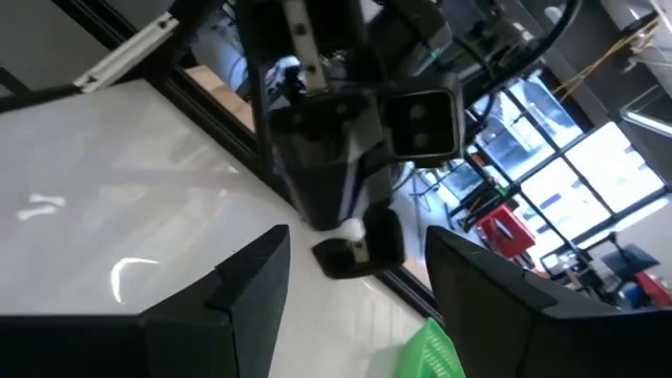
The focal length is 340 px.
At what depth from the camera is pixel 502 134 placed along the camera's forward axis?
4.00 m

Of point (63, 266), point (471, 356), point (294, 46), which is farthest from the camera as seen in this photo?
point (63, 266)

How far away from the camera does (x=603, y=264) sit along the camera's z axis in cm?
335.1

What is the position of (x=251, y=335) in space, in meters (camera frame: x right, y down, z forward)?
(-0.017, 0.030, 0.068)

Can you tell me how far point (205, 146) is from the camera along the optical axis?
0.51 metres

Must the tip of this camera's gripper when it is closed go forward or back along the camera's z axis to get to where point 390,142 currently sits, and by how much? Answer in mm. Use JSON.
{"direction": "forward", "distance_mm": 103}

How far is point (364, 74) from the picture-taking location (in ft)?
0.77

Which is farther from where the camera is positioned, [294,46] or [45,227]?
[45,227]

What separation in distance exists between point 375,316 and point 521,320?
1.657 feet

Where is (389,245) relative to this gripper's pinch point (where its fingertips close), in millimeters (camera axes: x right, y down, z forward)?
(27, 22, 125)

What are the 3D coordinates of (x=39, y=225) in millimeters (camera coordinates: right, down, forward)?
(-243, 32, 279)

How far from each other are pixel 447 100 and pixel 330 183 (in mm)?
96

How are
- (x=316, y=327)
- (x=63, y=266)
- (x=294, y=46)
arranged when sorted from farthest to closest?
(x=316, y=327), (x=63, y=266), (x=294, y=46)

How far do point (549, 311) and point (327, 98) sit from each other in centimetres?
13.9

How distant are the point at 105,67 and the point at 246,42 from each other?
0.36 metres

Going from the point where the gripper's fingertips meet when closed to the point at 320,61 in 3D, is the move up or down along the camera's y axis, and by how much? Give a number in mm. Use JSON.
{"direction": "up", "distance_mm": 85}

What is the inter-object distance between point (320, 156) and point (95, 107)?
375 mm

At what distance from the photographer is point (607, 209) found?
13.212 ft

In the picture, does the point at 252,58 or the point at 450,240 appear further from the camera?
the point at 252,58

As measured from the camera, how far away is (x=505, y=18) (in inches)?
14.47

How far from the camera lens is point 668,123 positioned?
3.56 meters

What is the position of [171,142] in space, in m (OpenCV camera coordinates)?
(-0.221, -0.060, 0.464)

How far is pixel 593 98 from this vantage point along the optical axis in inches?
143.42

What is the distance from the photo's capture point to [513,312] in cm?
6.5

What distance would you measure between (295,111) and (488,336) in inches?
5.33

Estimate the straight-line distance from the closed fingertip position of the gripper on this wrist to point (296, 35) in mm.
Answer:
118

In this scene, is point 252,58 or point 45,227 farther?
point 45,227
